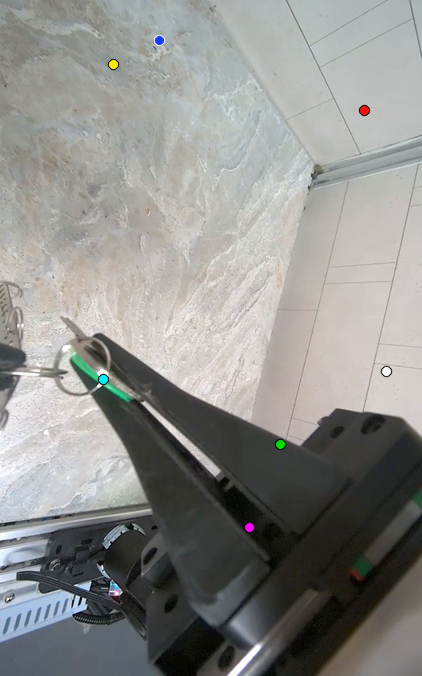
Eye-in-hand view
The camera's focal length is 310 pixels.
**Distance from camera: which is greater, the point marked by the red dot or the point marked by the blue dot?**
The point marked by the red dot.

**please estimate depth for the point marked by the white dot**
58.5 centimeters.

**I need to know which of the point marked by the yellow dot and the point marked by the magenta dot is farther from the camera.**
The point marked by the yellow dot.

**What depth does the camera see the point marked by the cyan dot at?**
9.1 centimeters.

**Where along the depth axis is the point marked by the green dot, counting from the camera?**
8.6 centimeters.

